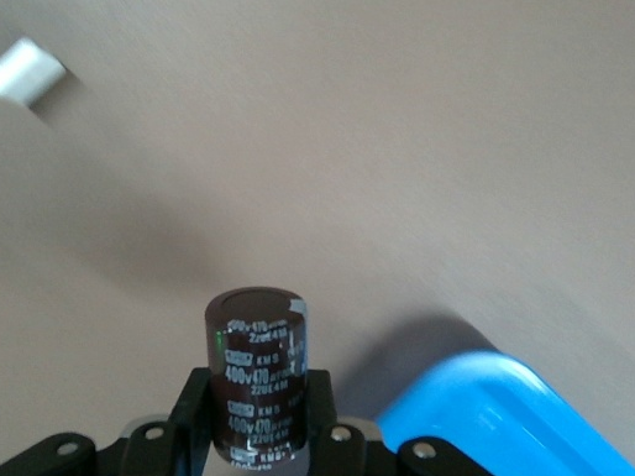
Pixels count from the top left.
Operator: From the image, estimate how long the dark brown electrolytic capacitor really is. (in cm)
Robot: Roughly 5.3 centimetres.
Operator: What's the actual width across the dark brown electrolytic capacitor? (in cm)
Robot: Just about 2.8 centimetres.
